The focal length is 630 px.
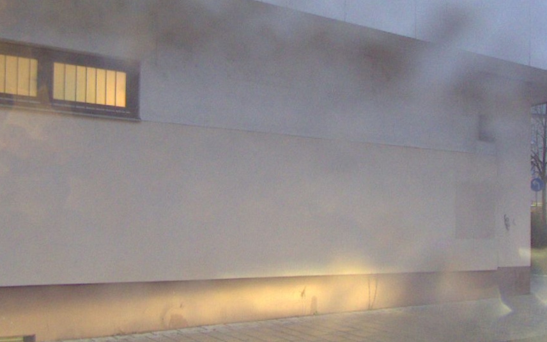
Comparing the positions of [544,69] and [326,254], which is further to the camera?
[544,69]

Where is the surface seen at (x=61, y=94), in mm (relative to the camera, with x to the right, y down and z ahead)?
(-2378, -820, 6966)

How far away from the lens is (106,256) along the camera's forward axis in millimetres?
7087

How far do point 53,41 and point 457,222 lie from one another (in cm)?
692

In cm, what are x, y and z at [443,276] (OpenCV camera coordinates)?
(276, 166, 1033)

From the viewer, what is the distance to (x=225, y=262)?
7982mm

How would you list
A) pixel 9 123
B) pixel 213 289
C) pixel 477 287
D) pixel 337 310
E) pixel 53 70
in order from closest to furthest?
pixel 9 123 → pixel 53 70 → pixel 213 289 → pixel 337 310 → pixel 477 287

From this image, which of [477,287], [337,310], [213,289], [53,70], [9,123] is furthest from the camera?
[477,287]

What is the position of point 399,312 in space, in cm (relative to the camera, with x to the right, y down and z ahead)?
(189, 206, 951)

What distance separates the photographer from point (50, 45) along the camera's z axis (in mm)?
6930

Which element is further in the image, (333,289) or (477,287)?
(477,287)

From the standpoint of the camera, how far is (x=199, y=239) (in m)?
7.80

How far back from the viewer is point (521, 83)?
11678 mm

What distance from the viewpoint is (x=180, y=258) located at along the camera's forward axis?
25.0 feet

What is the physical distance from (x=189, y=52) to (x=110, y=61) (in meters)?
1.02

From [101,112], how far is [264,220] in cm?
254

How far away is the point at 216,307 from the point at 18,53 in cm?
372

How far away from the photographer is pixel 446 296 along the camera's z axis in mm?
10187

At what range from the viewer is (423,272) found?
10.0 meters

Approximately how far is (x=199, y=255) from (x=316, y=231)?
6.16 feet

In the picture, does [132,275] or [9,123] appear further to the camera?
[132,275]

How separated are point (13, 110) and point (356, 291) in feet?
17.5

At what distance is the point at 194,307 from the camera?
7.69m
